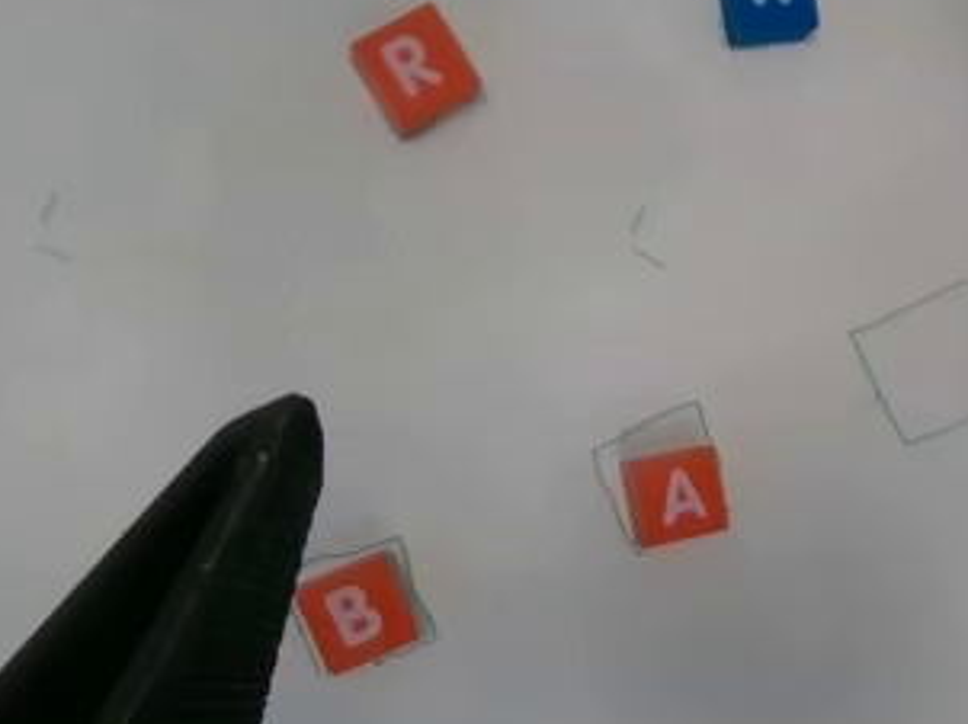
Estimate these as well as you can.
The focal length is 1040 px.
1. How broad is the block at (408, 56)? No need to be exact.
approx. 3 centimeters
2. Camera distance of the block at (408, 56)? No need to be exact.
approx. 32 centimeters
